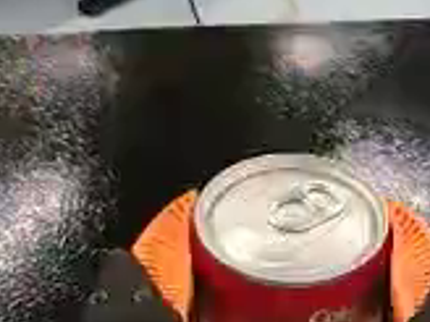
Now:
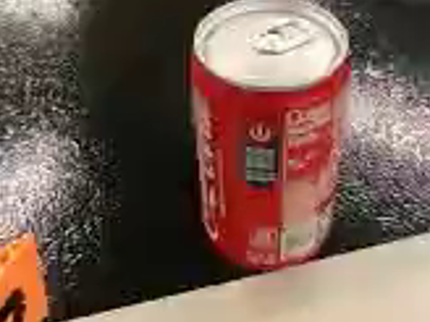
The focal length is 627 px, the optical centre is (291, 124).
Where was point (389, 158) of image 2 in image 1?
hidden
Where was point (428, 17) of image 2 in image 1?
out of view
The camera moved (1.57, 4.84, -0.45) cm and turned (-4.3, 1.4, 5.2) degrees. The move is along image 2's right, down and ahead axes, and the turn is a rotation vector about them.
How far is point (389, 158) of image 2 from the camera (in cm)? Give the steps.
In image 1: hidden, so can't triangulate
Depth ~ 33.2 cm
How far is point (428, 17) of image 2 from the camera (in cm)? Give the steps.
In image 1: out of view, so can't triangulate
Depth ~ 43.4 cm
